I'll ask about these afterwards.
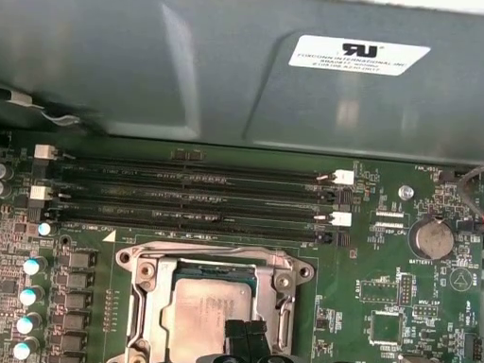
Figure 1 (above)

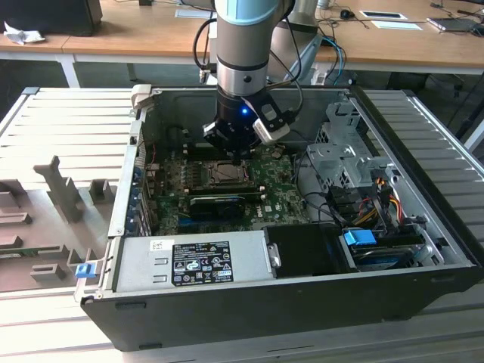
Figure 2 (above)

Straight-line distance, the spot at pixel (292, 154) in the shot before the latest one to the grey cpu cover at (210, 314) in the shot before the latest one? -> 92 millimetres
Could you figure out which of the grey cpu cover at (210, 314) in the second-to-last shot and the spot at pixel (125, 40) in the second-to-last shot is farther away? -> the grey cpu cover at (210, 314) in the second-to-last shot
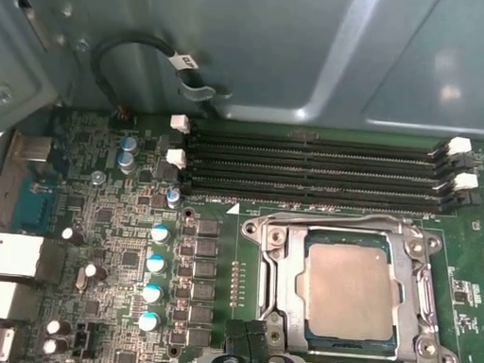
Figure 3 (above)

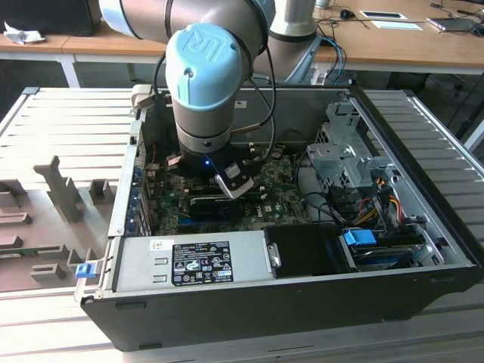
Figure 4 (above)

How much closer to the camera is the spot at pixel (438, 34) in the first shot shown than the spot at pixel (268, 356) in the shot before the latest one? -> 40 millimetres
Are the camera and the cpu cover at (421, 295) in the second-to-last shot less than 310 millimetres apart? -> yes
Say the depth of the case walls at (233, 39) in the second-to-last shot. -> 166 millimetres
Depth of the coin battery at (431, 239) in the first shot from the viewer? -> 198 millimetres
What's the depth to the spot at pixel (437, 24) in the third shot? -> 150 millimetres
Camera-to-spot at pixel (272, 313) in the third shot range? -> 173 millimetres
